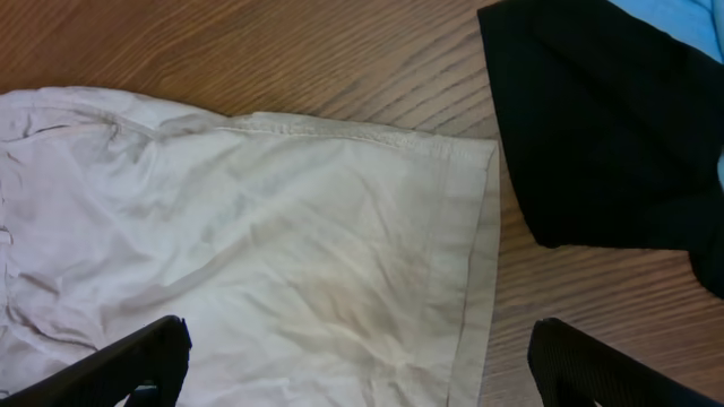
depth from camera for the point at 577,37
(Unit: cm)
roughly 22 cm
Tell me which of the point at 501,43 and the point at 455,364 is more distant from the lens.
the point at 455,364
Distance of the point at 372,51 from the lens? (Unit: cm)
roughly 26 cm
Straight-line distance, the point at 403,23 to the point at 372,51? (Unit: cm)
roughly 3 cm
How much distance separates the camera from the point at 127,36? (Unit: cm)
roughly 32 cm
How far is the point at 387,237 from where the picture was taken? (Unit: cm)
roughly 27 cm
Does the point at 403,23 lie beyond 12 cm of the camera? True or false?
true
Estimate, in the real 3D scene, the distance from the point at 501,43 to the point at 127,36. (Unit: cm)
roughly 31 cm
